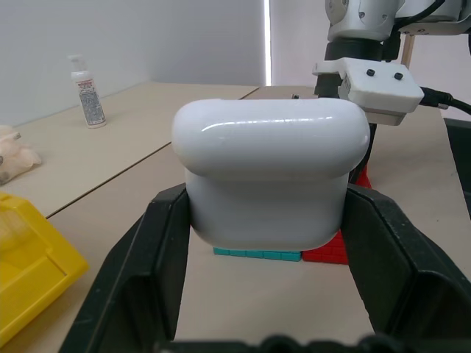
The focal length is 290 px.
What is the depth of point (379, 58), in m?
0.25
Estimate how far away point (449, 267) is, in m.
0.06
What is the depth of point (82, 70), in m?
0.53
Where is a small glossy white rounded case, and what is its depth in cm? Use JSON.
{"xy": [268, 163], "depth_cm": 7.6}
